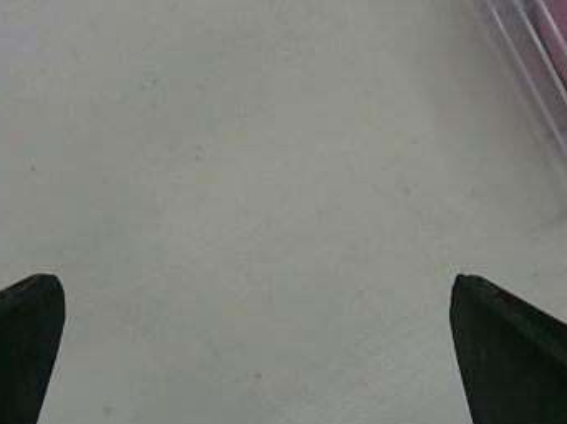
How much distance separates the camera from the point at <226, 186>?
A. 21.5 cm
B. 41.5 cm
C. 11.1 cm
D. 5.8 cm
B.

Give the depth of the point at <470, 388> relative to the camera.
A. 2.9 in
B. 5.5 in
B.

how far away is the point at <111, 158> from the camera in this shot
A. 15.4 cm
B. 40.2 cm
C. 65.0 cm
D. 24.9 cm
B.

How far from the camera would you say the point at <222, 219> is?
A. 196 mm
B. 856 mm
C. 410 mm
C.

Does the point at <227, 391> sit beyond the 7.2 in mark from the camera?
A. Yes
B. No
A.

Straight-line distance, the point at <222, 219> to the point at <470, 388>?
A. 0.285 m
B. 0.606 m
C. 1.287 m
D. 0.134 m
A.

